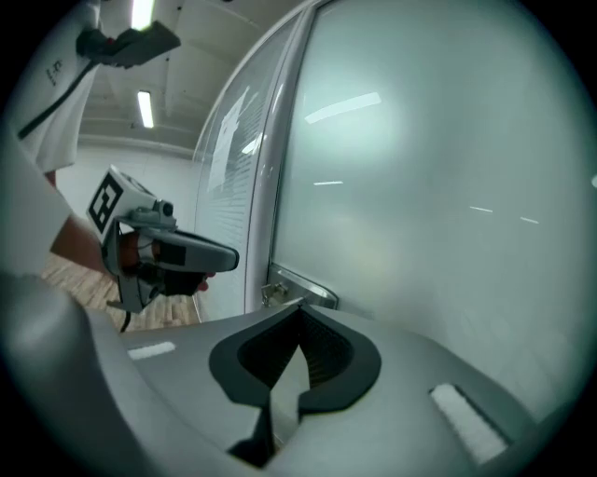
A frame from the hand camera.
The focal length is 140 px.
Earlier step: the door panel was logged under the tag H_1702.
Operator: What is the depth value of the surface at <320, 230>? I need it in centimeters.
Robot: Around 23.0 cm.
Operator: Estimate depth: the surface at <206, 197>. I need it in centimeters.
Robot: Roughly 72.1 cm.
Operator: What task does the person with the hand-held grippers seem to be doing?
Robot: Opening or closing a door
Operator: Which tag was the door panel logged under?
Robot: H_1702
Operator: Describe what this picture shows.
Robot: A fisheye view from a gripper shows a frosted glass panel with a metal lock fitting, while a person at the left holds another grey gripper device with a black-and-white marker on it.
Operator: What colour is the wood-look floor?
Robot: The floor is light brown.
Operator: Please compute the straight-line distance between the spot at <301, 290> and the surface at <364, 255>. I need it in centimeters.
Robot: Straight line: 12.4 cm.
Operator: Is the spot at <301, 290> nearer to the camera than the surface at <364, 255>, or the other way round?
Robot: The surface at <364, 255> is the nearer one.
